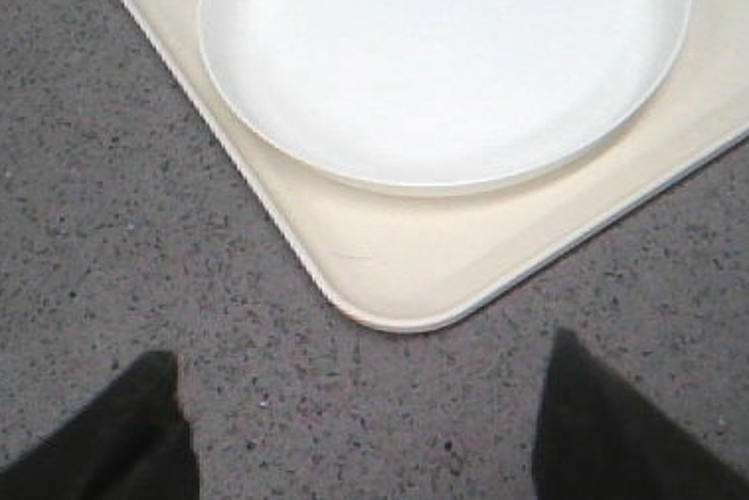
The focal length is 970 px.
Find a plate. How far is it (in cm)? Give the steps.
Position in the image: (443, 6)
Edges: (200, 9), (688, 9)
Size in the image = 688 - 200 = 488 px
Actual size ≈ 18.2 cm
Depth = focal length × actual size / size in the image = 970 × 18.2 / 488 = 36.2 cm
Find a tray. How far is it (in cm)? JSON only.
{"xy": [404, 263], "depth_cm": 32.2}
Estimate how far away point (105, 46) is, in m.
0.396
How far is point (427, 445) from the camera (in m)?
0.288
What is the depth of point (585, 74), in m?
0.354
